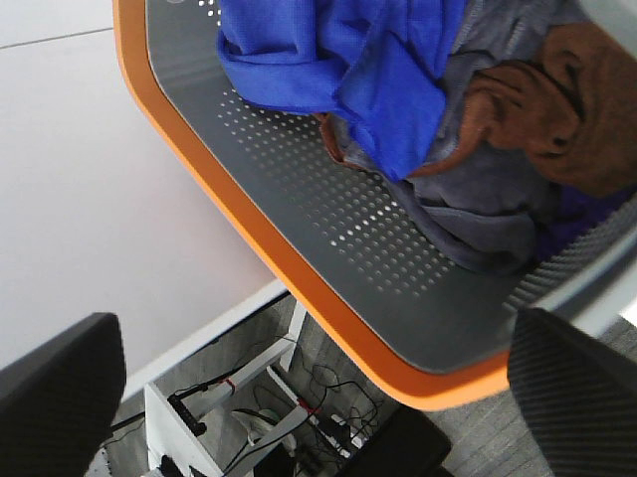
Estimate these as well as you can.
The estimated depth of the grey cloth at (478, 209) from the camera is 0.375 m.
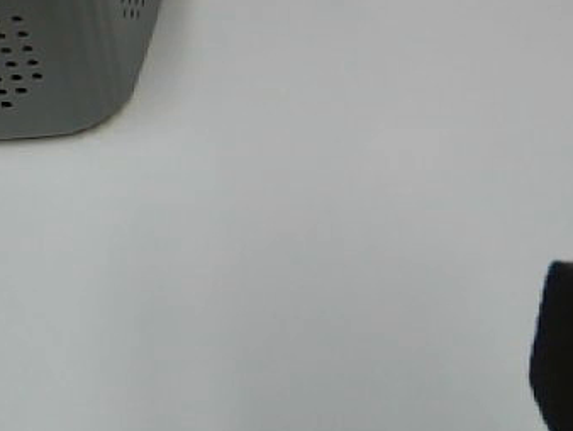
The estimated depth of the spot at pixel (526, 202) from the camera is 0.433 m.
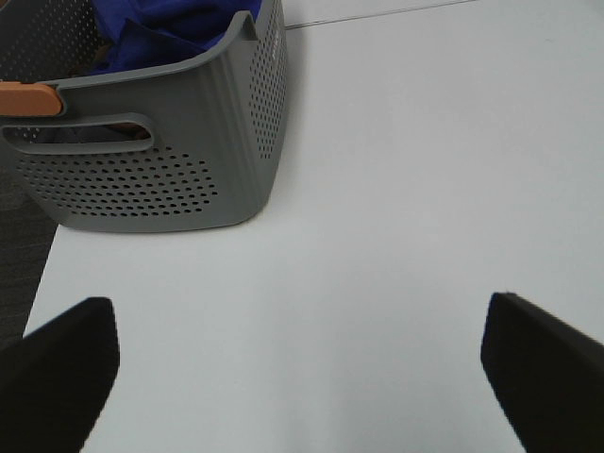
The estimated depth of the spot at pixel (295, 106) from the camera is 0.574 m.
